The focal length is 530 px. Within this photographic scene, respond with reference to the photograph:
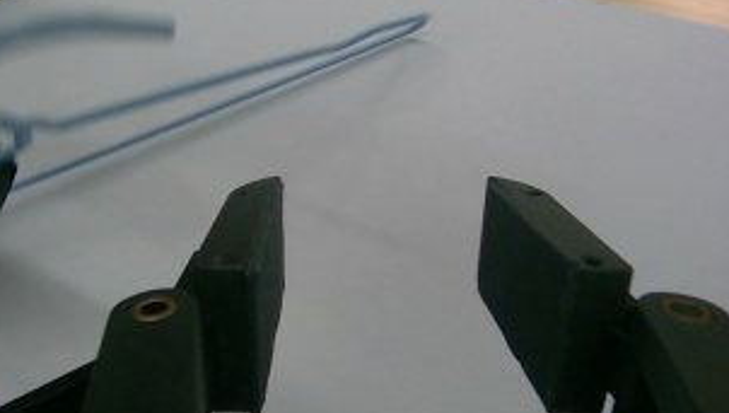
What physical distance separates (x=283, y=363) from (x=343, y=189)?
91mm

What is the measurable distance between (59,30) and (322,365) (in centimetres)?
31.6

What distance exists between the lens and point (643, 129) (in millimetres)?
273

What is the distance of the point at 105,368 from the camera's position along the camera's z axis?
5.8cm

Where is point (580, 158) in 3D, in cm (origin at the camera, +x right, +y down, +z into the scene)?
(10.6, -2.4, 26.5)

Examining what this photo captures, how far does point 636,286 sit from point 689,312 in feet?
0.55

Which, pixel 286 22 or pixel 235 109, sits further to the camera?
pixel 286 22

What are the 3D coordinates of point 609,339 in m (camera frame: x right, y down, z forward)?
(0.034, 0.019, 0.076)

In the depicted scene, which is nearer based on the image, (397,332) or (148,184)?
(397,332)

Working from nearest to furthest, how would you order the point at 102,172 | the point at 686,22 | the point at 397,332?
the point at 397,332, the point at 102,172, the point at 686,22

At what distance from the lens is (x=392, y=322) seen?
22.2cm

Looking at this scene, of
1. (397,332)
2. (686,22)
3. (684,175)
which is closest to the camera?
(397,332)

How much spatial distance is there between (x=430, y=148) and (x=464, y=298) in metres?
0.09

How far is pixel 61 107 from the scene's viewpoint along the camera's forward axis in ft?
1.03

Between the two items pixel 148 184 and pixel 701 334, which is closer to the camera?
pixel 701 334

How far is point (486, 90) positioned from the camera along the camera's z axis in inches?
11.67

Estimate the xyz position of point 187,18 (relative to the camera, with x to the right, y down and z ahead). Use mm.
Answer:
(-124, -132, 358)

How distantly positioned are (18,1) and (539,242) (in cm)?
45.6

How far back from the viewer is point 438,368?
210 mm

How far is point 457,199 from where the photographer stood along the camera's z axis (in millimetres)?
256

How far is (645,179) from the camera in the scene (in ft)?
0.84

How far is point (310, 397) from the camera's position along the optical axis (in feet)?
0.68

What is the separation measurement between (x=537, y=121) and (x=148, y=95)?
0.746 ft
